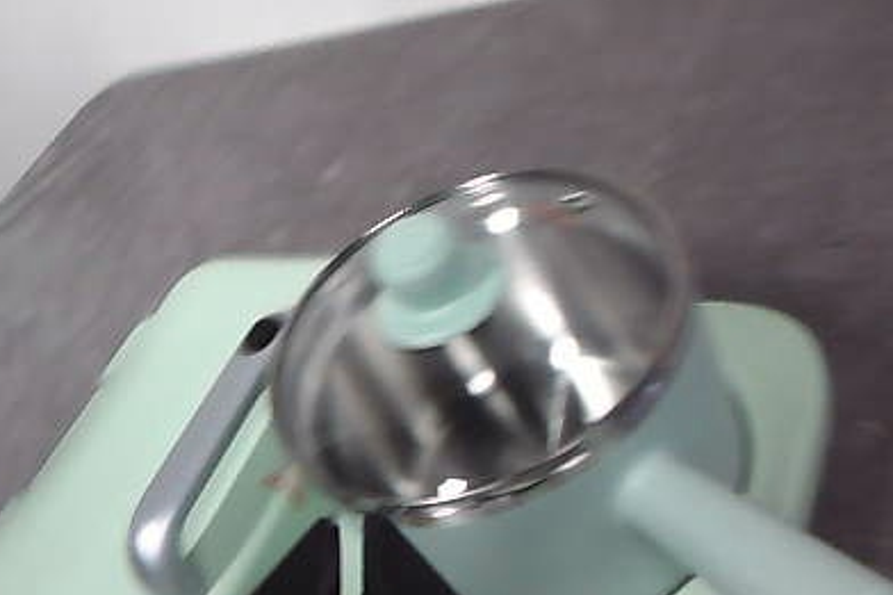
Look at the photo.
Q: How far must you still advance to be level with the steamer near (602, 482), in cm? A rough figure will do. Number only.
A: 17
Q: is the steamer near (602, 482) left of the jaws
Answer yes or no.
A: No
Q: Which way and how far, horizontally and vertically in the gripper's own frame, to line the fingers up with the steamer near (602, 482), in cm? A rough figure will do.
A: right by 8 / down by 9
